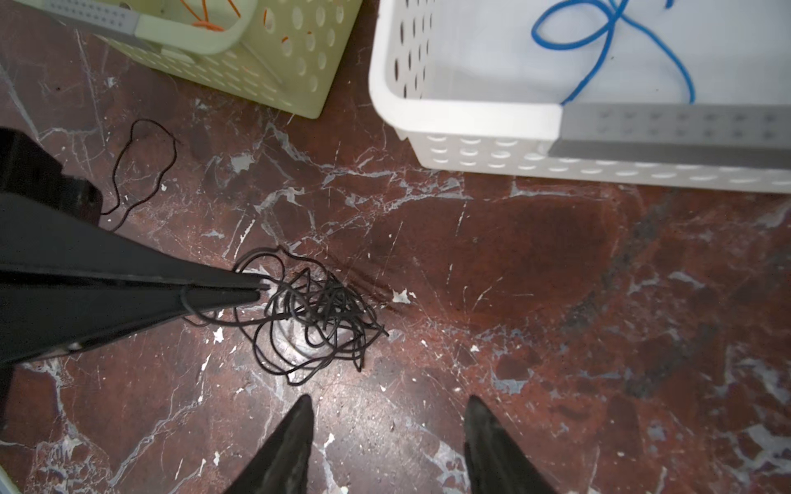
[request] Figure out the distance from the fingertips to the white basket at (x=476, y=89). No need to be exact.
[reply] The fingertips are 0.17 m from the white basket at (x=476, y=89).
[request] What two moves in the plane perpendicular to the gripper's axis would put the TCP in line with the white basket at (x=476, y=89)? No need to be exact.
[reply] The alignment correction needed for the white basket at (x=476, y=89) in the tool frame is 0.06 m right and 0.09 m up.
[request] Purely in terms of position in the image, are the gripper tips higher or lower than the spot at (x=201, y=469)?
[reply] The gripper tips are higher in the image.
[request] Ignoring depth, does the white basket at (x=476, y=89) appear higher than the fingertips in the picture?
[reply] Yes.
